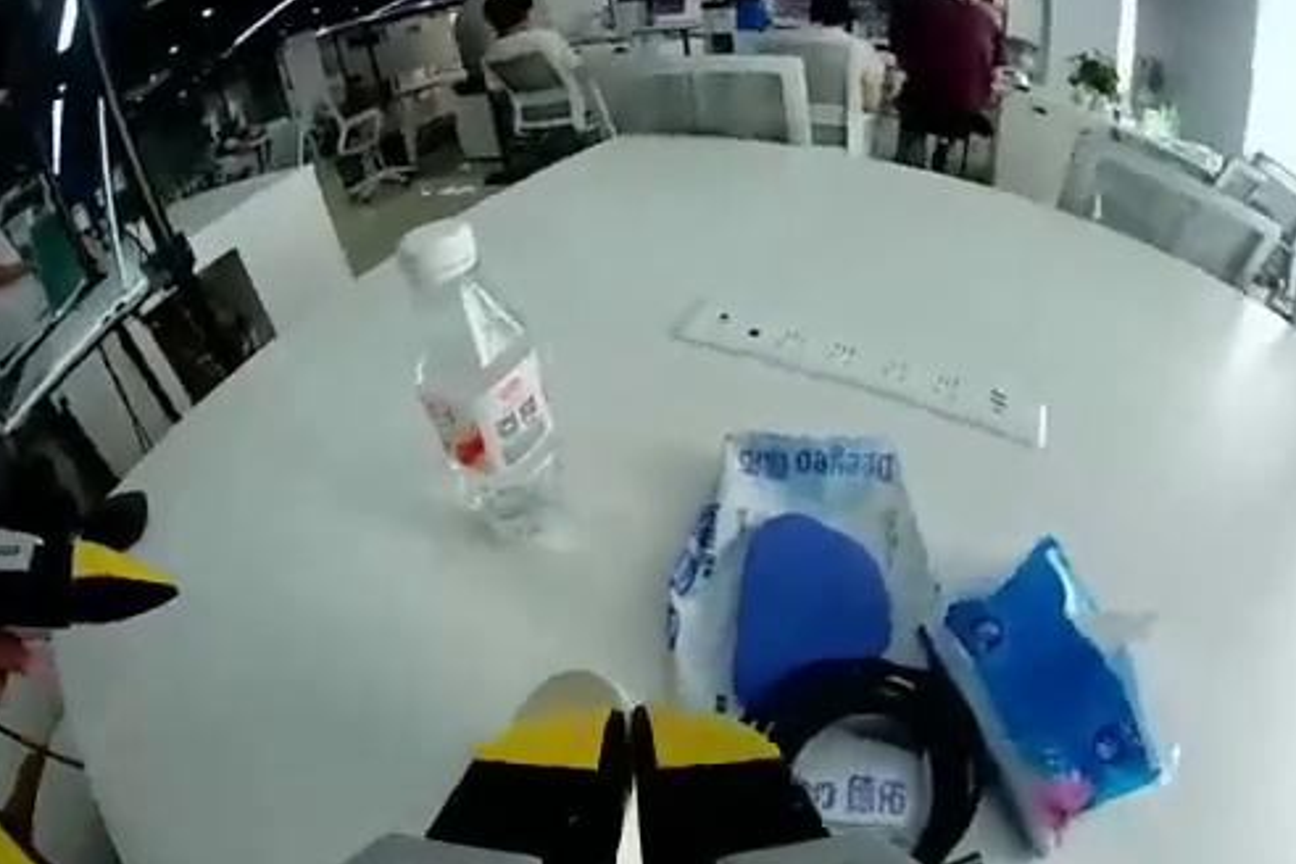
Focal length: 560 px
With respect to the white power strip, the bottle is positioned to the left in the frame.
the depth move for the bottle to reach the white power strip, relative to the camera, is farther
